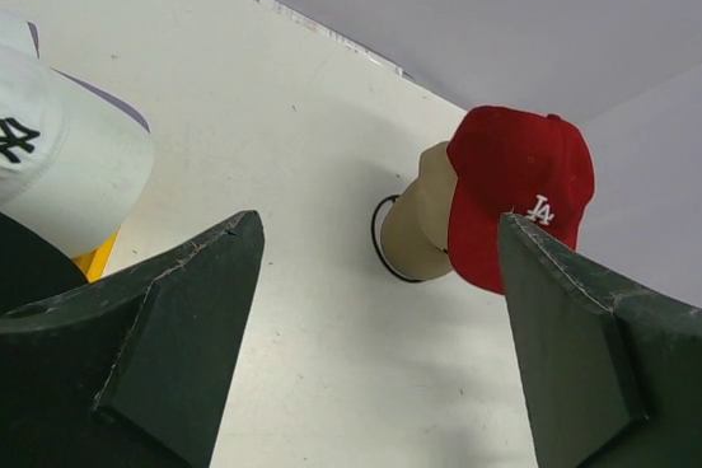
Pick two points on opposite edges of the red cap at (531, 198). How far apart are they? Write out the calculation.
Real size ≈ 15.7 cm
Endpoints: (452, 200), (590, 198)
Apparent size = √((590 - 452)² + (200 - 198)²) = 138 px
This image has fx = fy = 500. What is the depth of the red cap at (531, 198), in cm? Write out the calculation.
Distance = focal length · real size / apparent size = 500 · 15.7 / 138 = 56.9 cm
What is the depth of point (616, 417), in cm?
6.8
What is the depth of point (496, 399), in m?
0.783
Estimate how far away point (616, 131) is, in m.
1.049
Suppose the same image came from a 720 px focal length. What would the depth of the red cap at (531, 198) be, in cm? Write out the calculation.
Distance = focal length · real size / apparent size = 720 · 15.7 / 138 = 81.9 cm
